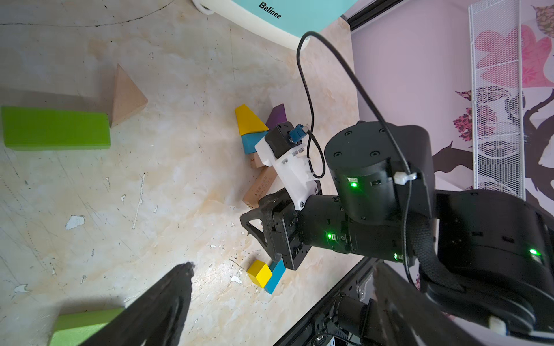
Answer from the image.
Q1. Moving forward 17 centimetres along where it's aimed, does the hand stay short of the green bar?
[a] No
[b] Yes
A1. [a]

Q2. Could you tell me the side and height adjustment to line the gripper up with the green bar?
[a] left 18.5 centimetres, up 4.3 centimetres
[b] right 18.5 centimetres, down 4.3 centimetres
[c] left 18.5 centimetres, down 4.3 centimetres
[d] right 18.5 centimetres, up 4.3 centimetres
A2. [a]

Q3. Does the TCP fall short of the tan wedge after 10 centimetres along its heading?
[a] No
[b] Yes
A3. [b]

